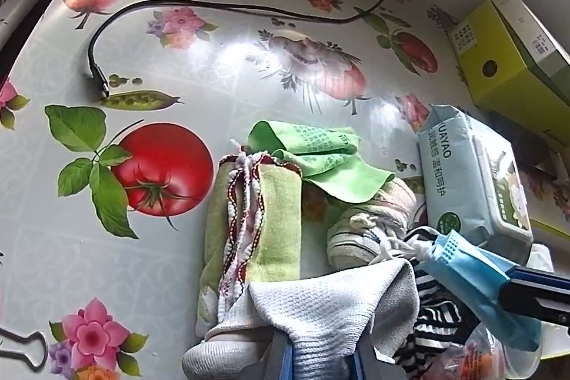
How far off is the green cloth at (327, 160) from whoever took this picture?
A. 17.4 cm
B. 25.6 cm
B. 25.6 cm

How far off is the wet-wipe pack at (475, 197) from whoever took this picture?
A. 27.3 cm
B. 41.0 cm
A. 27.3 cm

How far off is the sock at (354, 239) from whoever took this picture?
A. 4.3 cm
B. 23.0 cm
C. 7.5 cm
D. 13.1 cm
B. 23.0 cm

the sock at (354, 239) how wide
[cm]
3.2 cm

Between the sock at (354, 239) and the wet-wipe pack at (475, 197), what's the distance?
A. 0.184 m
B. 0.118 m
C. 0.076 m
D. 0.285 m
B. 0.118 m

